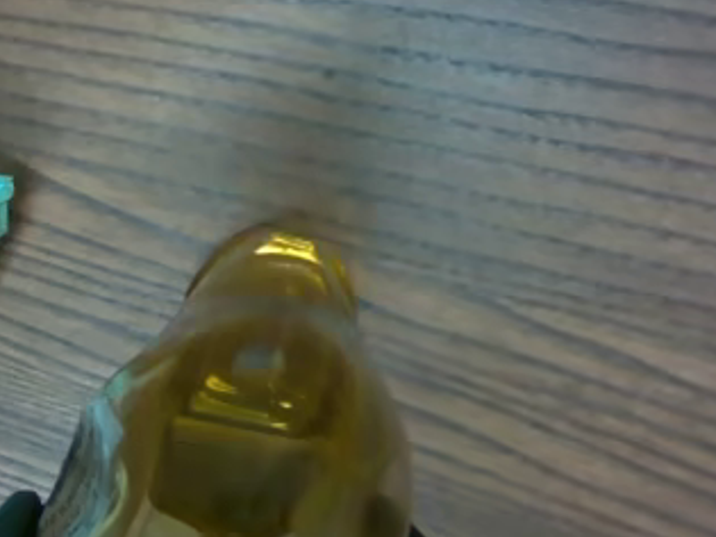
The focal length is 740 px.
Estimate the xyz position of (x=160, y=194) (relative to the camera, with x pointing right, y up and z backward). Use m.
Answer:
(-0.054, 0.020, -0.195)

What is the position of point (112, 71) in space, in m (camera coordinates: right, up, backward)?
(-0.066, 0.053, -0.189)

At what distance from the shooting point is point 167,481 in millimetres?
79

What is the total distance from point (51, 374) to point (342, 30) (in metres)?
0.124

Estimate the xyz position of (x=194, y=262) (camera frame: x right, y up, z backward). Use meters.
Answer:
(-0.045, 0.002, -0.198)

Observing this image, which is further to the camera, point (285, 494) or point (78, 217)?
point (78, 217)

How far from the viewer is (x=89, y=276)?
0.644 feet

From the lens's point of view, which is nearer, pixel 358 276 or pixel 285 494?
pixel 285 494

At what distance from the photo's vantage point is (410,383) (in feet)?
0.679

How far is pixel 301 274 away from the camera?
7.60 inches

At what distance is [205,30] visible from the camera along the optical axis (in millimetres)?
189

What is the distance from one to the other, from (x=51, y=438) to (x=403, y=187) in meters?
0.122

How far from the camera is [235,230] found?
0.197 metres

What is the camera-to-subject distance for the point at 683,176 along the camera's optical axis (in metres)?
0.203

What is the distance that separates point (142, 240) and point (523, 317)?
105 millimetres

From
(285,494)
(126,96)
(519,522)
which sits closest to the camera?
(285,494)

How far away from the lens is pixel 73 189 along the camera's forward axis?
19.3cm

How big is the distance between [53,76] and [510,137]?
0.400 ft

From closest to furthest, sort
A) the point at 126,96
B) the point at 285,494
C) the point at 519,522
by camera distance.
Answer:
1. the point at 285,494
2. the point at 126,96
3. the point at 519,522

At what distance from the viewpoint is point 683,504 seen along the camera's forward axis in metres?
0.217

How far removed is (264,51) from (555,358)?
0.368 feet

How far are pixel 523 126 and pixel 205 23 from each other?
0.086m

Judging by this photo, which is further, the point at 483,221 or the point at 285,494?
the point at 483,221
